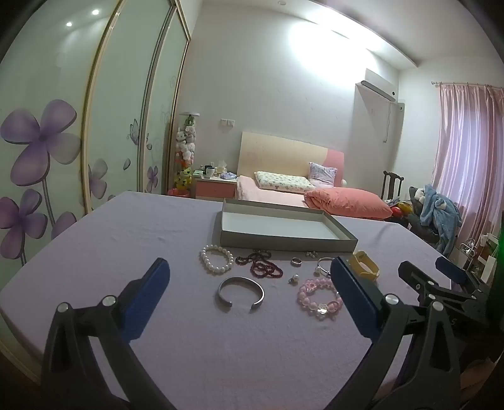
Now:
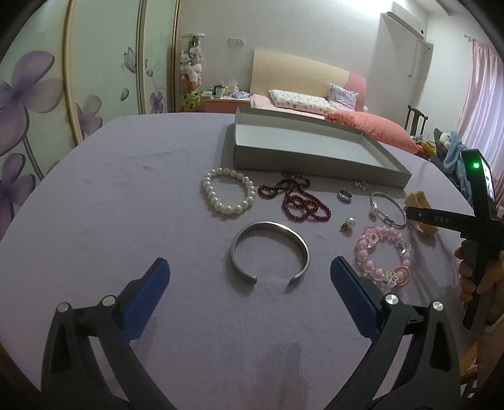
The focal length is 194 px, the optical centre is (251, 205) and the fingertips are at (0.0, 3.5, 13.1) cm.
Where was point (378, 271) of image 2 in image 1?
[312, 303]
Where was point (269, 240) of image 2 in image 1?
[240, 287]
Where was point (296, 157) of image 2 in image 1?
[264, 238]
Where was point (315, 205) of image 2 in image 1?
[272, 268]
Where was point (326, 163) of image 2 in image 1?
[285, 241]
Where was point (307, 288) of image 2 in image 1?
[263, 312]
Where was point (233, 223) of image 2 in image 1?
[219, 277]
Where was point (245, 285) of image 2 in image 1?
[225, 307]
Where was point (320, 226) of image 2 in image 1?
[274, 280]
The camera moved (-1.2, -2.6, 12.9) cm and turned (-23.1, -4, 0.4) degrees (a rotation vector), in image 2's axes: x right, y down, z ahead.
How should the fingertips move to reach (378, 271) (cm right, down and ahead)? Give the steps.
Match in image 1: (312, 303)
Lens distortion: too large to triangulate
Depth by eye ≈ 14.8 cm
Right of the camera ≈ 12.1 cm
Down from the camera ≈ 6.2 cm
From the fingertips = (right, down, depth) - fingertips = (12.1, 6.2, 14.8) - (0.0, 3.5, 13.1) = (12.1, 2.7, 1.7) cm
Between the fingers? no
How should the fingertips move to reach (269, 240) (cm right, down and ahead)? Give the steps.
Match in image 1: (240, 287)
Lens distortion: too large to triangulate
Depth by eye ≈ 17.5 cm
Right of the camera = (x - centre x) × depth / focal length = (269 - 251) × 17.5 / 194 = 1.6 cm
Down from the camera = (y - centre y) × depth / focal length = (240 - 205) × 17.5 / 194 = 3.2 cm
From the fingertips = (right, down, depth) - fingertips = (1.6, 3.2, 17.5) - (0.0, 3.5, 13.1) = (1.6, -0.3, 4.4) cm
Between the fingers? no
